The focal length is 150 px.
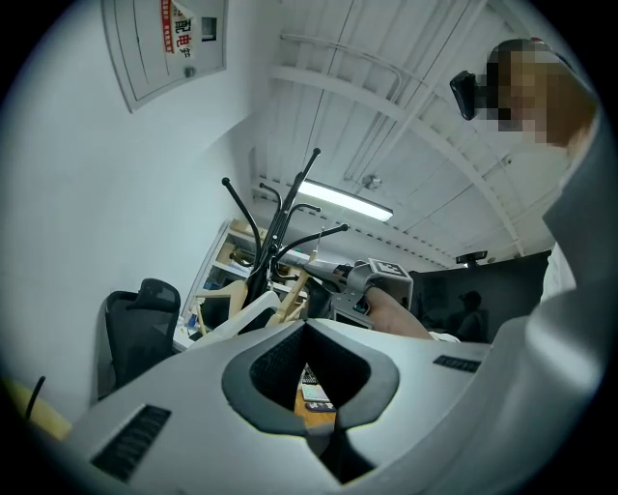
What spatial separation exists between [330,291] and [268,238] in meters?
0.24

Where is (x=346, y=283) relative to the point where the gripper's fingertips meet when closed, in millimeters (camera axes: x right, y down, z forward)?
(58, 12, 115)

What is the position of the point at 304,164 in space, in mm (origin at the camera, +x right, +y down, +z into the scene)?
(0, -1048, 1831)

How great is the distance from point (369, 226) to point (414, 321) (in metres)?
2.60

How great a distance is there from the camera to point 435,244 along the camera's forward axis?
2.40 meters

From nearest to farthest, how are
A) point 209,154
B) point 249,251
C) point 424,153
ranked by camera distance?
point 209,154, point 424,153, point 249,251

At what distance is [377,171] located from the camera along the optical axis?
1.60 meters

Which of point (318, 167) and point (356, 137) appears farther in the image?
point (318, 167)

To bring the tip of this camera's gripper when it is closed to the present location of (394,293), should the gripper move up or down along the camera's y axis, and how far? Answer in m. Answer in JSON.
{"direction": "down", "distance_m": 0.029}

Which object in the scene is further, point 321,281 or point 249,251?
point 249,251

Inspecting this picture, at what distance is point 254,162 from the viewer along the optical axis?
6.329 ft

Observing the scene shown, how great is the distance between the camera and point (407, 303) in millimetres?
204

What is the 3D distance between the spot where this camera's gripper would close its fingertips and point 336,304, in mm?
82

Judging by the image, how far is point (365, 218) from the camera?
2.47m

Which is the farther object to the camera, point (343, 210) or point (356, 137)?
point (343, 210)

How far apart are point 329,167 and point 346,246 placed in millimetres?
1447

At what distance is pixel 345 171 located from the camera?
175.7cm

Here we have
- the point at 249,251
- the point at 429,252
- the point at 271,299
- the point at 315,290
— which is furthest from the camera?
the point at 429,252

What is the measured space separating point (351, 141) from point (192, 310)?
7.628 feet

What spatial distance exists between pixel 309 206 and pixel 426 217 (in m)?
2.37

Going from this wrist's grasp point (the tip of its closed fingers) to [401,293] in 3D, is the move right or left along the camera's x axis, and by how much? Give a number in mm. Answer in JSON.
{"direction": "right", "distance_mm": 149}

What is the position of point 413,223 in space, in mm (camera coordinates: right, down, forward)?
(1867, -325, 2158)

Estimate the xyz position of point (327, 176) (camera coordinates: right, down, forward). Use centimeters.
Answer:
(31.9, -91.5, 190.1)

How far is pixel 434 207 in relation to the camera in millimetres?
1719

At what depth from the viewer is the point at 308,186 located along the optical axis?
1560mm

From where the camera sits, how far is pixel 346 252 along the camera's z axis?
2891 millimetres

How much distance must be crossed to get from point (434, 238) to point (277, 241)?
10.425 feet
